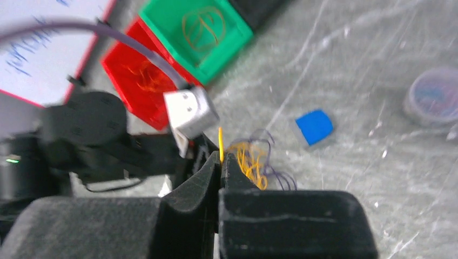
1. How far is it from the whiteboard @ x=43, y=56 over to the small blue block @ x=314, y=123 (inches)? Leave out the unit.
23.8
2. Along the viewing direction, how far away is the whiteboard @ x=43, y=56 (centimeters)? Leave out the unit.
53.1
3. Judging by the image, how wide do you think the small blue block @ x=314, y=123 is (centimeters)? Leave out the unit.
4.3
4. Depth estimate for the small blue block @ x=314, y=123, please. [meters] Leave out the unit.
0.333
